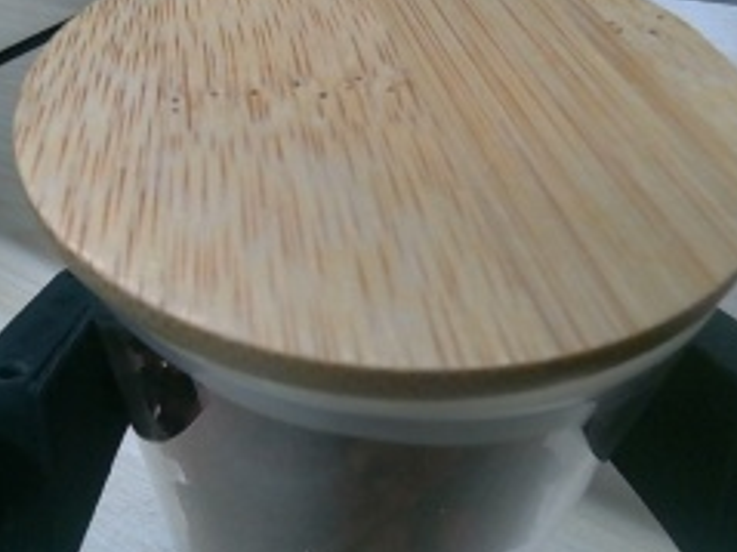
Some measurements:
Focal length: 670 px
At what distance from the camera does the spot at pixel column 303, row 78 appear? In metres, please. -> About 0.074 metres from the camera.
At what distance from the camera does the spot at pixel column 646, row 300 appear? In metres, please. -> About 0.057 metres from the camera.
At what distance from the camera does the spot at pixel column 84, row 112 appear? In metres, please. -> About 0.068 metres from the camera.
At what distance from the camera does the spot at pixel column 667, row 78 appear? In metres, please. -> About 0.078 metres from the camera.
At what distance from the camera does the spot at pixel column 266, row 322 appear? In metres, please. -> About 0.053 metres from the camera.
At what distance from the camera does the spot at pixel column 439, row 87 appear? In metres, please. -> About 0.075 metres from the camera.
